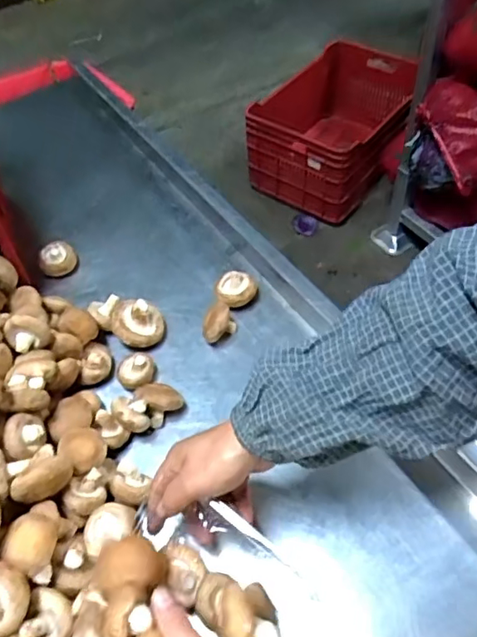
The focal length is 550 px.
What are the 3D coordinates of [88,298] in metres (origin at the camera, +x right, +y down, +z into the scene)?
(-0.203, -0.027, 0.746)

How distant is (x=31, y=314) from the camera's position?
2.037 feet

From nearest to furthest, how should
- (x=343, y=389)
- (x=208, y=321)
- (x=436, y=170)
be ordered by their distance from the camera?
(x=343, y=389) → (x=208, y=321) → (x=436, y=170)

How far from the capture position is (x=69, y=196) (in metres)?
0.885

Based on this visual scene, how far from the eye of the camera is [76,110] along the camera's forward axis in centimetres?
98.5

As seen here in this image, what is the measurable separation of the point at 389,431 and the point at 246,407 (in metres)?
0.110

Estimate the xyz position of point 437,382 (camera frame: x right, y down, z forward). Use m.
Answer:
(0.133, 0.042, 0.372)

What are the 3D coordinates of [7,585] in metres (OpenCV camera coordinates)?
(-0.179, 0.205, 0.437)

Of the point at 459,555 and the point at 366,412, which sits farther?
the point at 459,555

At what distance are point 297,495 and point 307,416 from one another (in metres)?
0.193

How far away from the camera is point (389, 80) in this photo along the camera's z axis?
199.7cm

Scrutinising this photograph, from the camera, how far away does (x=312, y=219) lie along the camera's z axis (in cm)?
190.3

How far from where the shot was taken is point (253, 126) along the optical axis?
1.822 metres

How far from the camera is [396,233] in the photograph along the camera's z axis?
5.960 feet

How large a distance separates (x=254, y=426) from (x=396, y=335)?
12.8 centimetres

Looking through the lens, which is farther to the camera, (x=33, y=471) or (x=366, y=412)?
(x=33, y=471)

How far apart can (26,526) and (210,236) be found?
0.459 m

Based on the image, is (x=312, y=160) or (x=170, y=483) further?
(x=312, y=160)

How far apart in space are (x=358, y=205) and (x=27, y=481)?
5.119 ft

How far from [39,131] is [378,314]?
845mm

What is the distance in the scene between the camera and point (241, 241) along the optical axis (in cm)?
75.8

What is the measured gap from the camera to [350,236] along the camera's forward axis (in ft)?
6.303

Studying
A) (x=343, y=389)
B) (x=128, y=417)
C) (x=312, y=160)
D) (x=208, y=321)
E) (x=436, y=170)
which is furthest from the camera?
(x=312, y=160)
